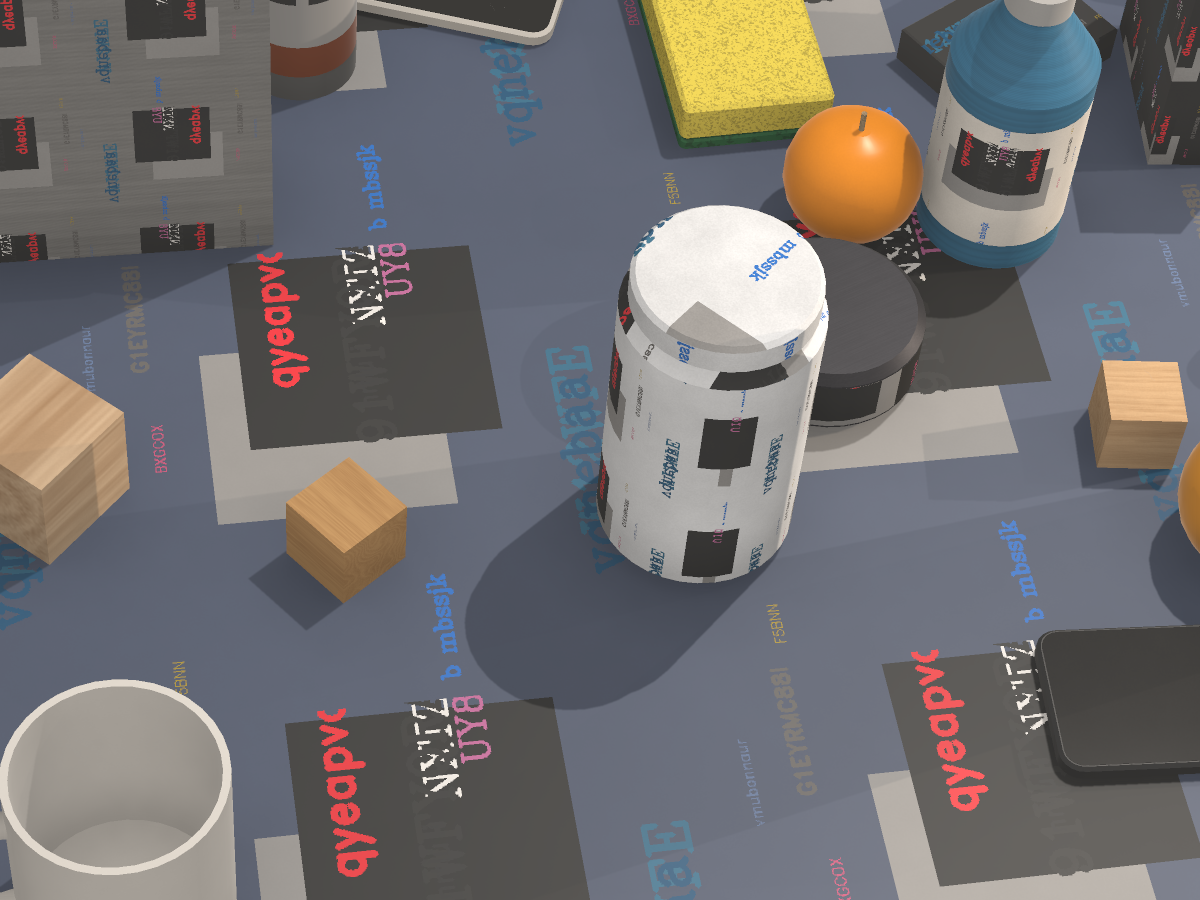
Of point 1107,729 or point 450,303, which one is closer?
point 1107,729

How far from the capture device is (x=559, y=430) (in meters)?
1.375

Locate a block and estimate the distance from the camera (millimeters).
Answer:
(346, 529), 1292 millimeters

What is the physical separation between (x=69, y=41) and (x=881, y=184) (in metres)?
0.357

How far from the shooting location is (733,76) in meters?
1.476

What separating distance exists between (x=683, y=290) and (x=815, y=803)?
0.211 m

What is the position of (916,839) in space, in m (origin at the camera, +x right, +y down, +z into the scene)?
(0.124, 0.153, 1.261)

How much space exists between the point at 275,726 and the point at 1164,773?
0.354 m

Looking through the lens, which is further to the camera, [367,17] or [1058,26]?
[367,17]

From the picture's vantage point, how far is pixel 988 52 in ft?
4.496

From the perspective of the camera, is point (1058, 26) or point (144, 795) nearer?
point (144, 795)

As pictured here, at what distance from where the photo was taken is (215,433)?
1.362 meters

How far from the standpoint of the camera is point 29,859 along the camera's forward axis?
3.708 ft

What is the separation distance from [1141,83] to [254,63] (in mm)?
432

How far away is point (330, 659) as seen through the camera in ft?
4.248

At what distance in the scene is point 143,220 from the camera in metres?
1.403

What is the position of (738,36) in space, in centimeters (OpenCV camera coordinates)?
(6.4, -19.2, 149.2)

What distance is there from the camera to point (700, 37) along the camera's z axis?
4.890 ft
